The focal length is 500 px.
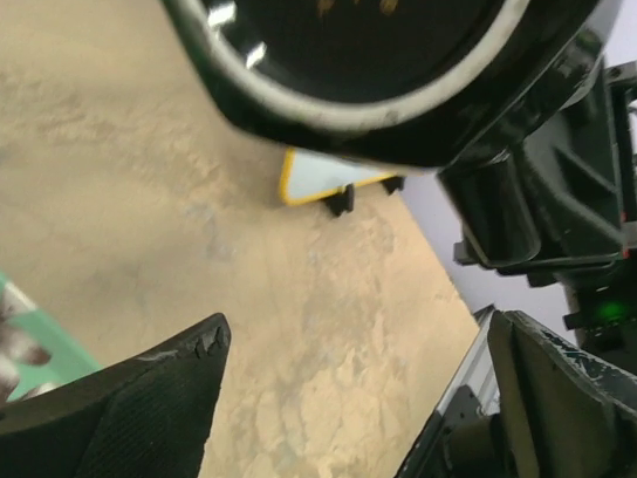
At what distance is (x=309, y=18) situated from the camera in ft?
0.22

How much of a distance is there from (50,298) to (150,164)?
0.456 feet

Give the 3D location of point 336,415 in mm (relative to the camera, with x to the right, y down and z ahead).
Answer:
(16, 150, 431)

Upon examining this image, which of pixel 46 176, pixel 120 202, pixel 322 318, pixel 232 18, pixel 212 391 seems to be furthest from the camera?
pixel 322 318

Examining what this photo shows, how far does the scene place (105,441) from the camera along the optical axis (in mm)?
91

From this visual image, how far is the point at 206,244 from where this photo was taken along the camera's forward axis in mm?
422

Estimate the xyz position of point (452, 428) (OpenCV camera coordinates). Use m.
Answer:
(0.139, 0.196, 0.505)

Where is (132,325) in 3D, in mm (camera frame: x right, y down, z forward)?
(-118, 56, 346)

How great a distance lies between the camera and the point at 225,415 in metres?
0.36

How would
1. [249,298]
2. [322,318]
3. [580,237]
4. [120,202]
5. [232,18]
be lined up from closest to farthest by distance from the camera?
[232,18] < [580,237] < [120,202] < [249,298] < [322,318]

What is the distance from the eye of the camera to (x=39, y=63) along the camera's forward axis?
1.291 feet

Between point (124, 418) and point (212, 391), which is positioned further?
point (212, 391)

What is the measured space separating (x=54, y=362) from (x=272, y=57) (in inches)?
11.01

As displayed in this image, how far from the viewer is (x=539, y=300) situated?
0.70 meters

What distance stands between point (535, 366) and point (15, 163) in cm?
34.1

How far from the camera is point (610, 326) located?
280 mm

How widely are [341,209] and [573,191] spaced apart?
396mm

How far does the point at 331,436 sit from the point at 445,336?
255mm

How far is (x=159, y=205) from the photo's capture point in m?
0.41

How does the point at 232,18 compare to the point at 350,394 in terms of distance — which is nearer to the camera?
the point at 232,18

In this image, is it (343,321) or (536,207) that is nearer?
(536,207)

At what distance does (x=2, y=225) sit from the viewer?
0.32 meters

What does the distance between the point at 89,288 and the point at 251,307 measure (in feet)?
0.41
